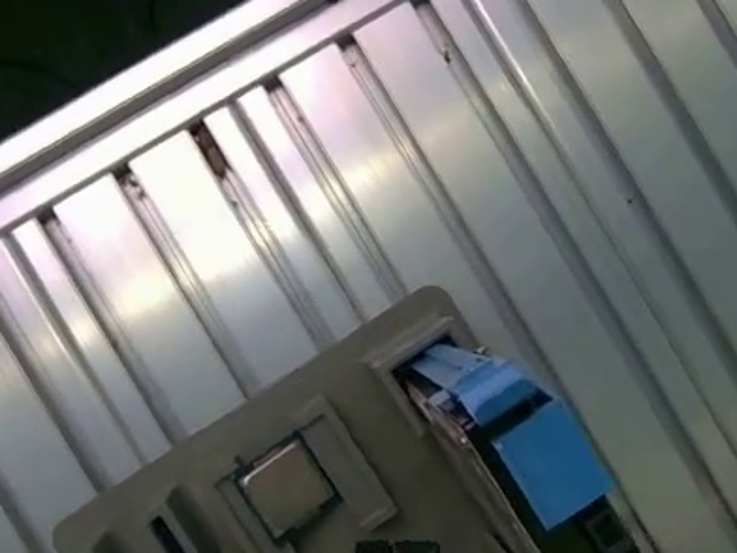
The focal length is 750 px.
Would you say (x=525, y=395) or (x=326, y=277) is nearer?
(x=525, y=395)

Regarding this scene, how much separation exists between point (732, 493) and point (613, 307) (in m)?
0.104

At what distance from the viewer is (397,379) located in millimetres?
301

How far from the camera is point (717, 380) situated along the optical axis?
1.165 ft

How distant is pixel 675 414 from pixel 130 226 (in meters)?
0.269

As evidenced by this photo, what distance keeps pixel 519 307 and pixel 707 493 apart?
4.97 inches

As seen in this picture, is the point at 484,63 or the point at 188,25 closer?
the point at 484,63

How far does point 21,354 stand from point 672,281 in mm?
305

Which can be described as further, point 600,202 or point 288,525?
point 600,202

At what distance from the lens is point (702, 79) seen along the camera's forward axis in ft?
1.184

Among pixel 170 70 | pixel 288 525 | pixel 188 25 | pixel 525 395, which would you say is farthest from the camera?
pixel 188 25

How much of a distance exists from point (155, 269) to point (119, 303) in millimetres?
22

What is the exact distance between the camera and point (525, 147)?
354mm

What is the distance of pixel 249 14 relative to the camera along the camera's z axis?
0.345m

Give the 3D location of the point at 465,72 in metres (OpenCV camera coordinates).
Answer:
(0.046, -0.097, 0.357)

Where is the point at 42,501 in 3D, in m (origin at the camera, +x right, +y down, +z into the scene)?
(-0.148, 0.102, 0.331)

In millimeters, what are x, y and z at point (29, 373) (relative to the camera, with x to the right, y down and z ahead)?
(-155, 44, 335)

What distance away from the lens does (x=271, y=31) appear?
353mm

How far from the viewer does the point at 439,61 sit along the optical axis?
0.352 metres

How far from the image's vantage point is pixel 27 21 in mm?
1146

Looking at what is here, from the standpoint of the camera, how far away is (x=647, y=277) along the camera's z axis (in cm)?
35.6

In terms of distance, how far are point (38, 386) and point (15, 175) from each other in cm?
9.7

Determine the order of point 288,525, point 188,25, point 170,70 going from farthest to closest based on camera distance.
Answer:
point 188,25 > point 170,70 > point 288,525
